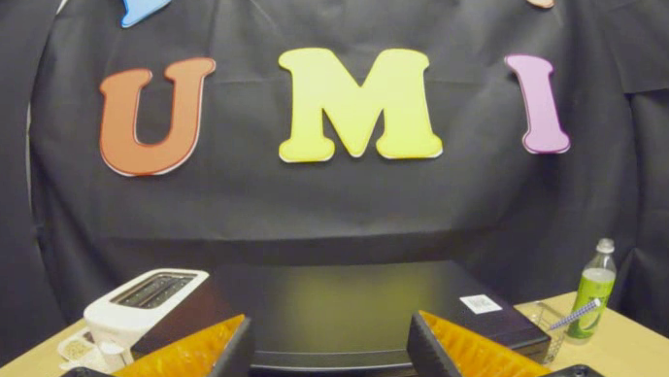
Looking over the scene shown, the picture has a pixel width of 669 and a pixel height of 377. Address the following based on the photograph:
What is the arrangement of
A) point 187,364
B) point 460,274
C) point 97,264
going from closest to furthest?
point 187,364
point 460,274
point 97,264

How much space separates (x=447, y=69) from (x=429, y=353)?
27.77 inches

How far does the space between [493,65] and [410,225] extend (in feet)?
1.655

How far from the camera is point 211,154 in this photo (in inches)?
23.79

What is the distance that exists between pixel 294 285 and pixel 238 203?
0.319 m

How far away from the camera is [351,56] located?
2.095ft

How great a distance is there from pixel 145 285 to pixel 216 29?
64.9cm

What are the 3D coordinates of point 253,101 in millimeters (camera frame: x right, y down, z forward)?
(-168, -209, 618)

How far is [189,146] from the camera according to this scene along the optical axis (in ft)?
1.976

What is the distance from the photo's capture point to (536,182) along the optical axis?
2.082 ft

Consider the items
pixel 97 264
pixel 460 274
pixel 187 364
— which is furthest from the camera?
pixel 97 264

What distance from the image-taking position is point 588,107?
0.648 m

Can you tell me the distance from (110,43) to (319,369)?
0.958 meters

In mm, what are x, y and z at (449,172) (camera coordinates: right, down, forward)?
(240, -40, 625)

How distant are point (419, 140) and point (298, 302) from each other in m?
0.474

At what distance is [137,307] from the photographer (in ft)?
0.931

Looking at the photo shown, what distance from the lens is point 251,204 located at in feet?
1.977

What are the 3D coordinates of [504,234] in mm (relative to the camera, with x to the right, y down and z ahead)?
(385, 117, 627)

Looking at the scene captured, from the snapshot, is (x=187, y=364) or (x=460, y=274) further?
(x=460, y=274)

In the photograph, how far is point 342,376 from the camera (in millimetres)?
164

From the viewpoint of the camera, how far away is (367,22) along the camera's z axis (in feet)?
2.109

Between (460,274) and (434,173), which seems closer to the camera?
(460,274)
